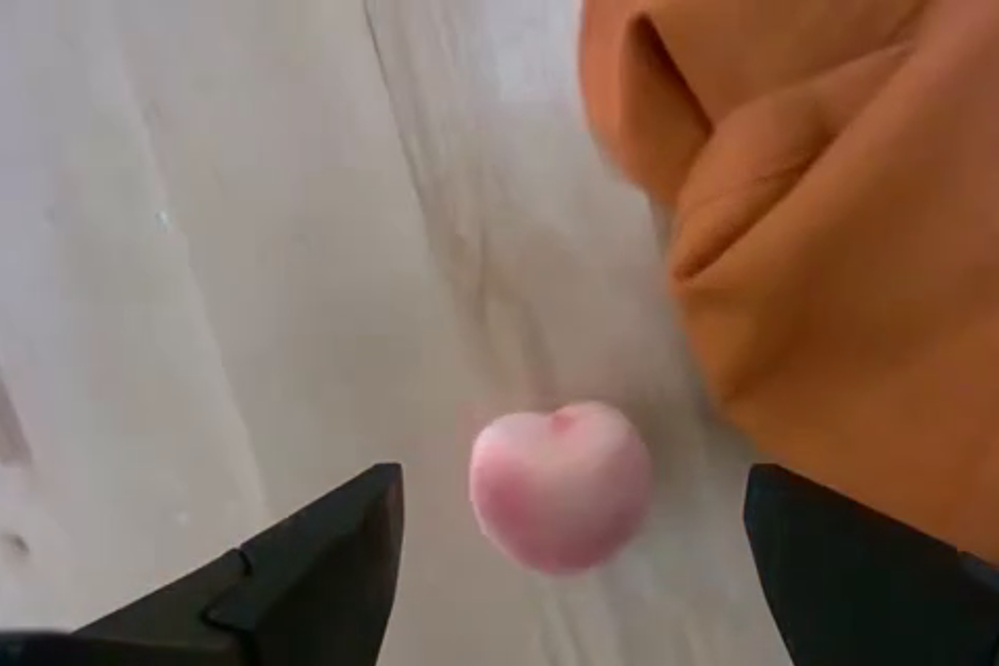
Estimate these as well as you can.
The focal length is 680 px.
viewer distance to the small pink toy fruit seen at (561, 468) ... 11.7 cm.
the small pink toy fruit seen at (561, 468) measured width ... 3.3 cm.
